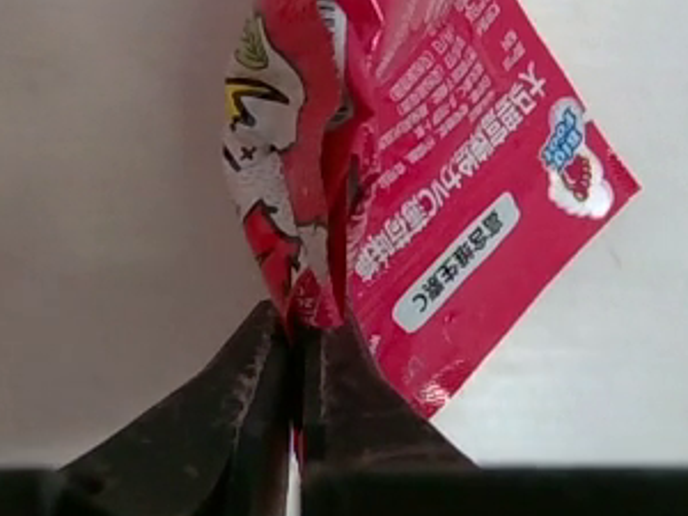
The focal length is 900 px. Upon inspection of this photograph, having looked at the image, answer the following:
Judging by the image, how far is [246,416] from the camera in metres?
0.096

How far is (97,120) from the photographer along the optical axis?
0.160 metres

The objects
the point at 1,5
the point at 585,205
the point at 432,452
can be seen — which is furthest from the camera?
the point at 585,205

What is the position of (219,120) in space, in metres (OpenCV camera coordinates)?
(-0.023, -0.025, 0.164)

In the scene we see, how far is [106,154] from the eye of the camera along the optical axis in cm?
16.1

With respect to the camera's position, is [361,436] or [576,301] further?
[576,301]

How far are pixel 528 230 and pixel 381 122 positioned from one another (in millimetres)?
38

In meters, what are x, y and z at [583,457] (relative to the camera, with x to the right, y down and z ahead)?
(0.052, 0.043, 0.198)

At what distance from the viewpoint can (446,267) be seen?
0.163 meters

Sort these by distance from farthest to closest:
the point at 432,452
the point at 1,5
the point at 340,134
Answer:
the point at 1,5, the point at 340,134, the point at 432,452

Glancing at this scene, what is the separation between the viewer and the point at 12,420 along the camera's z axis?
169mm

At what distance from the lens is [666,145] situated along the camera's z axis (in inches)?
7.28

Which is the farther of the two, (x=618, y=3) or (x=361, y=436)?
(x=618, y=3)

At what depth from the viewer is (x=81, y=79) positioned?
6.20 inches

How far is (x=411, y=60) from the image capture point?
5.84 inches

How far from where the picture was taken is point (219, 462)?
8.3cm

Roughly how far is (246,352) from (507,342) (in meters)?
0.083

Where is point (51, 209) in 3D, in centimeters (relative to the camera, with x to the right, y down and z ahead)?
(-5.3, -0.9, 16.2)

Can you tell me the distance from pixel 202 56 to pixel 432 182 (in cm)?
4.7

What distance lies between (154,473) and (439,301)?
9.3 cm

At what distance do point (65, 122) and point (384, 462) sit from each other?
0.102 m

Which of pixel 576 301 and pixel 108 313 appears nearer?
pixel 108 313
